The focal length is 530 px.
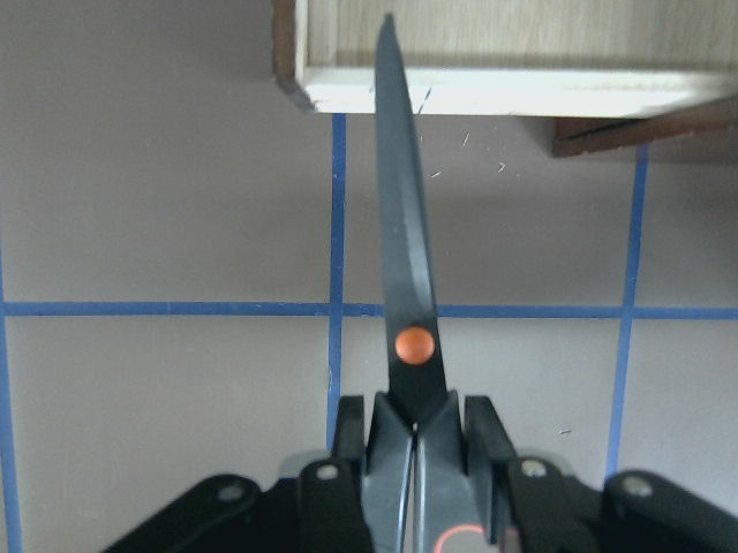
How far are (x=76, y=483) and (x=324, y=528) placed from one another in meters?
0.383

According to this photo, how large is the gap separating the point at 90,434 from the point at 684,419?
47.2 cm

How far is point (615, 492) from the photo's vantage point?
0.106 metres

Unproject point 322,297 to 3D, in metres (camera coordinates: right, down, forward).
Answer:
(-0.039, 0.017, 0.399)

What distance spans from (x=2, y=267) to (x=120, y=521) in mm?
203

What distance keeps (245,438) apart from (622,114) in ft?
1.089

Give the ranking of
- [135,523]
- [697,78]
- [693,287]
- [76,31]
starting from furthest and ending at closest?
[693,287] > [135,523] > [76,31] > [697,78]

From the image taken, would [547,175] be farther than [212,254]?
Yes

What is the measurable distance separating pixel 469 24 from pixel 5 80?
315mm

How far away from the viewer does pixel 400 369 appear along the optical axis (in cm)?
14.9

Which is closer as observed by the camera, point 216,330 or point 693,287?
point 216,330

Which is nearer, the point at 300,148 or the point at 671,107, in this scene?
the point at 671,107

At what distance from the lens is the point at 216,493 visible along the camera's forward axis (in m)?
0.106

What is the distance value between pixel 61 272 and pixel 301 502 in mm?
345

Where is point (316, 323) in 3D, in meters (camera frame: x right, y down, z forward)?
(-0.043, 0.036, 0.400)

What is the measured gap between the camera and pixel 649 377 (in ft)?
1.447

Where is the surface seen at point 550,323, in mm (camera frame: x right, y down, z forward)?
(141, 38, 425)

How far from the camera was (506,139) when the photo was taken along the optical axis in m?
0.405

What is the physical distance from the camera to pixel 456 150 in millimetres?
401

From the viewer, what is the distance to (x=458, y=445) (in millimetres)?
146

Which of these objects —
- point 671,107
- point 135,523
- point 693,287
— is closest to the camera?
point 671,107

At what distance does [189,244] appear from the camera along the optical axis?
1.253 feet

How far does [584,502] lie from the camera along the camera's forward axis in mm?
110
